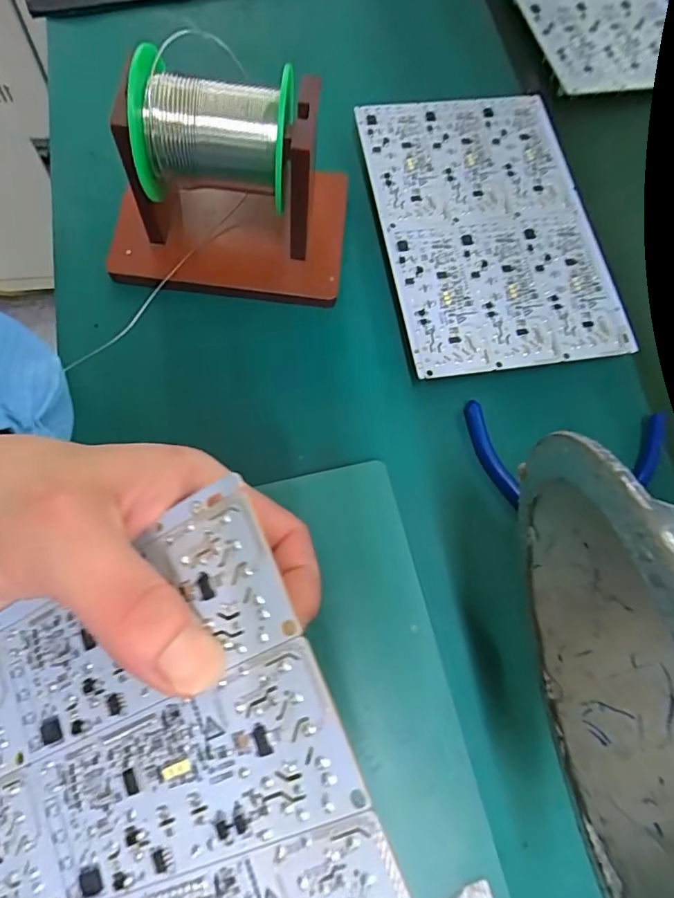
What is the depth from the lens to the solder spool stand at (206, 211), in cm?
28.1
